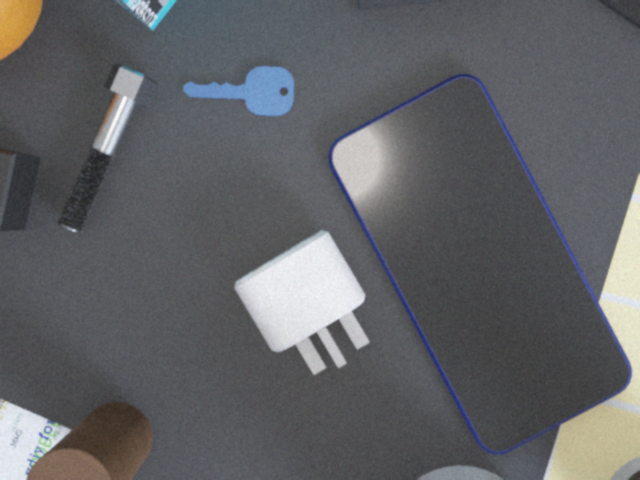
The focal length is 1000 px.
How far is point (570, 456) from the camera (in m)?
0.446
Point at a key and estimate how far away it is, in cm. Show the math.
Pixel: (253, 91)
Edge pixels: (184, 91), (293, 91)
Size in the image = 293 − 184 = 109 px
Actual size ≈ 4.8 cm
Depth = focal length × actual size / size in the image = 1000 × 4.8 / 109 = 44.0 cm
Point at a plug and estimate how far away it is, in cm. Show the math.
Pixel: (304, 299)
Edge pixels: (279, 256), (343, 365)
Size in the image = √((343 − 279)² + (365 − 256)²) = 126 px
Actual size ≈ 5.3 cm
Depth = focal length × actual size / size in the image = 1000 × 5.3 / 126 = 42.1 cm
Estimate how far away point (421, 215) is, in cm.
43.4
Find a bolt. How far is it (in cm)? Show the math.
Pixel: (107, 140)
Edge pixels: (69, 229), (136, 72)
Size in the image = √((136 − 69)² + (229 − 72)²) = 171 px
Actual size ≈ 7.3 cm
Depth = focal length × actual size / size in the image = 1000 × 7.3 / 171 = 42.7 cm
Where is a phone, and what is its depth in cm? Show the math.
Pixel: (480, 264)
Edge pixels: (396, 106), (564, 422)
Size in the image = √((564 − 396)² + (422 − 106)²) = 358 px
Actual size ≈ 15.7 cm
Depth = focal length × actual size / size in the image = 1000 × 15.7 / 358 = 43.9 cm
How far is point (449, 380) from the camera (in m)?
0.437
